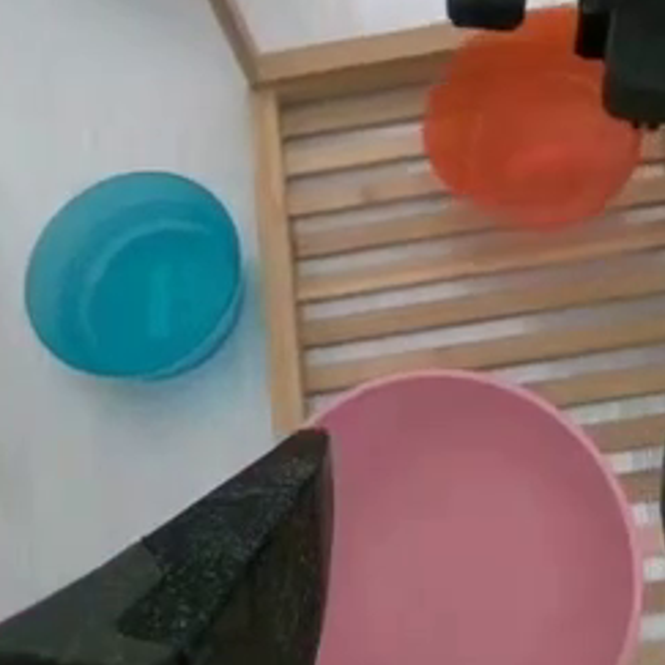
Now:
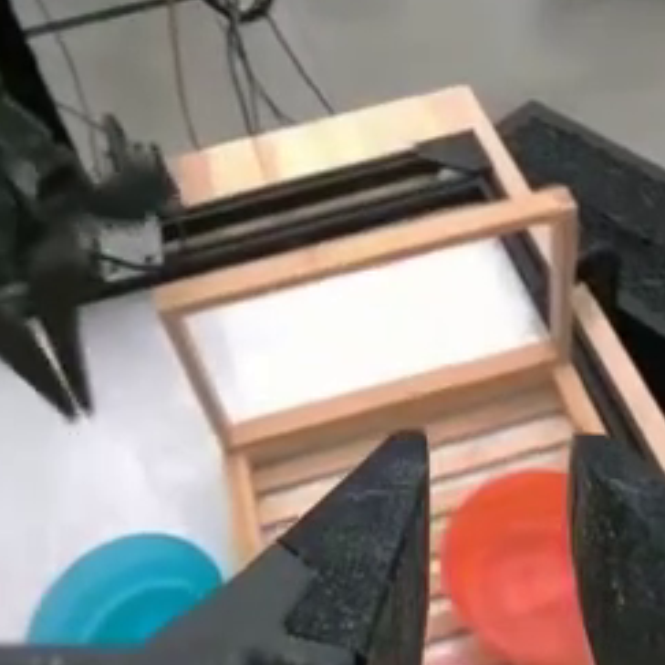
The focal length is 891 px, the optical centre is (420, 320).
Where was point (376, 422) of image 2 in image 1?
[420, 72]
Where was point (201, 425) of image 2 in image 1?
[225, 50]
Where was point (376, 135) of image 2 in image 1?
out of view
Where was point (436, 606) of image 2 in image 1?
[468, 287]
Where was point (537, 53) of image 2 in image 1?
out of view
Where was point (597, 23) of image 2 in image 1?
out of view
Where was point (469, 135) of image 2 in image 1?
out of view
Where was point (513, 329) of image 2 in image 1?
out of view
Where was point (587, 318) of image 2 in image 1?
out of view
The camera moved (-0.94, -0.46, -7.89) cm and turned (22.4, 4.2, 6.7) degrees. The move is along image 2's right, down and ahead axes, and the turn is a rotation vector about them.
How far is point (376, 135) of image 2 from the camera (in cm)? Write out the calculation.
In image 1: out of view, so can't triangulate
Estimated depth: about 90.9 cm
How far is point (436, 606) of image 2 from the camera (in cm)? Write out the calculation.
In image 1: (468, 287)
Lens distortion: small
With the camera's turn undone = (468, 287) rotated by (-22.4, -4.2, -6.7) degrees = (420, 646)
Parallax in y = 646 - 606 = 40 px
Pixels from centre = 646 - 320 = 326 px
Depth = (focal length * move down - pixels from centre * move ahead) / parallax = (891 * (-0.46) - 326 * (-7.89)) / 40 = (-409.86 - (-2572.14)) / 40 = 2162.28 / 40 = 54.1 cm
